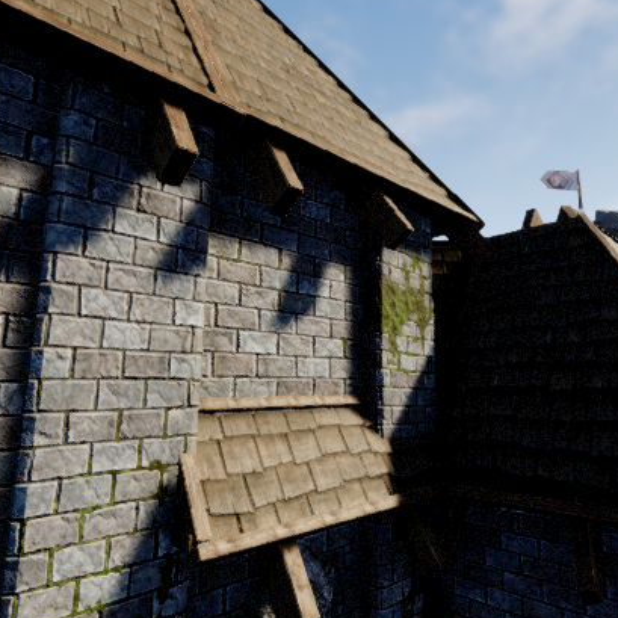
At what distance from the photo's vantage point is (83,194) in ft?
10.6

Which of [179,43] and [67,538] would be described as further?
[179,43]

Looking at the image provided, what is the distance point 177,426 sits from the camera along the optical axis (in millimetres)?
3443

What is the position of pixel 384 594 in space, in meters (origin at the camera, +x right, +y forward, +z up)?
(0.73, 4.50, -2.65)

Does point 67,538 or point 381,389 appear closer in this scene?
point 67,538

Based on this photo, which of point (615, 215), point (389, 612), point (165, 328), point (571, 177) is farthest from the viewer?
point (571, 177)

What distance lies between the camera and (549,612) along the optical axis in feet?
14.2

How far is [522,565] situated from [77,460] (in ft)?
13.4

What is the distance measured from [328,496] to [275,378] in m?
1.06

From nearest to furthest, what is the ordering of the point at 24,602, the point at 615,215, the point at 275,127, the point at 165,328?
the point at 24,602
the point at 165,328
the point at 275,127
the point at 615,215

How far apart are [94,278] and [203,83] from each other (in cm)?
164

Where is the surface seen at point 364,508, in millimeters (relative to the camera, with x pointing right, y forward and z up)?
(482, 3970, -1630)

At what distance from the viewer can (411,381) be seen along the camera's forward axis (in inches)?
201

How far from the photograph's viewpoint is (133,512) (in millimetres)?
3210

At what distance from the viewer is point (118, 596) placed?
10.2ft

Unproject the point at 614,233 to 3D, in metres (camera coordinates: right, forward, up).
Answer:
(20.51, 29.87, 5.09)

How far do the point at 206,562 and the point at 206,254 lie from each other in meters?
2.07

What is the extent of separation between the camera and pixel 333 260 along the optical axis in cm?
485

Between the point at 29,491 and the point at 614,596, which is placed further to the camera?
the point at 614,596

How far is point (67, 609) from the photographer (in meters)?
2.94

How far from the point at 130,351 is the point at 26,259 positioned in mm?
794

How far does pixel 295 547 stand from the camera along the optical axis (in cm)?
358

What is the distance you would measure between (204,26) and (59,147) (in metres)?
2.12
